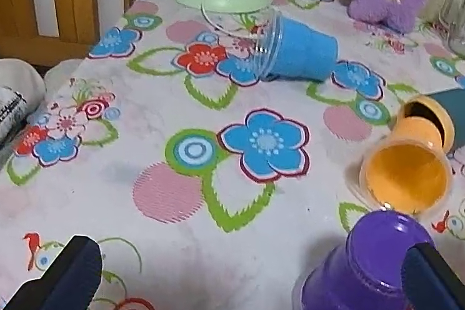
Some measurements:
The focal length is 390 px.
Moving sideways, through which edge could the purple cup seen at (350, 298) leave the frame only after the longer trip: right or left?
[A] right [B] left
[B] left
Swinging the camera to the right, is the purple cup seen at (350, 298) lost from view later or earlier than the middle of the current shot?
[A] earlier [B] later
[B] later
